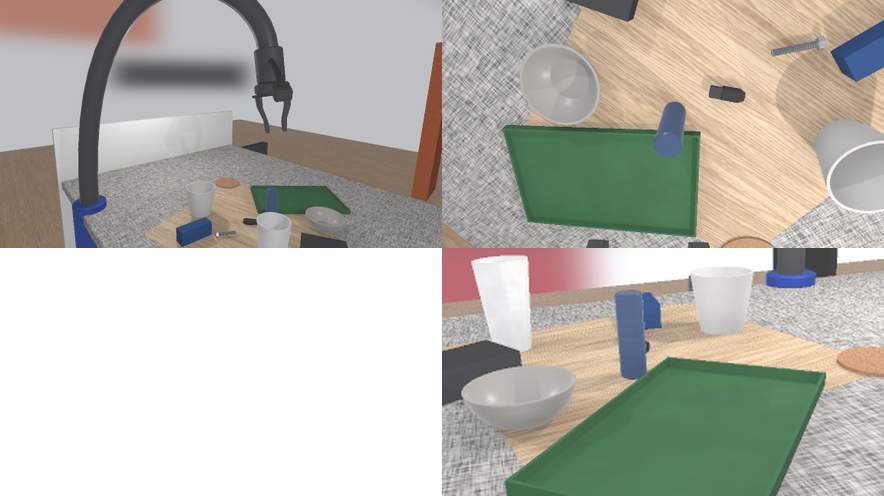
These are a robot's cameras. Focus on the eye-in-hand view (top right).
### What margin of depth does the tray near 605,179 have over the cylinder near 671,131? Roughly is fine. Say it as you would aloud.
Thirteen centimetres

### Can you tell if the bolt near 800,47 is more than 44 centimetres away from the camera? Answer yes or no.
No

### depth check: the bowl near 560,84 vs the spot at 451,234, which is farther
The spot at 451,234

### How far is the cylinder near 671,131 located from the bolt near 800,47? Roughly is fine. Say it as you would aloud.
Sixteen centimetres

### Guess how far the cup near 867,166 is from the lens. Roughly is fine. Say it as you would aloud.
Thirty-five centimetres

